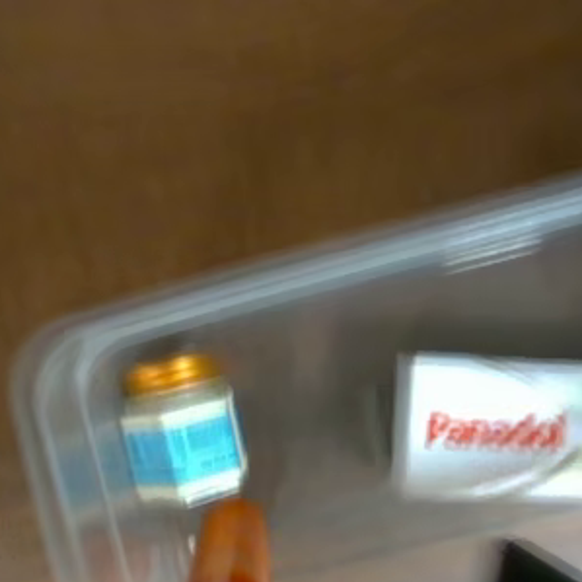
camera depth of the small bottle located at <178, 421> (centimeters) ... 22
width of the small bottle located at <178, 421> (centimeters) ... 4
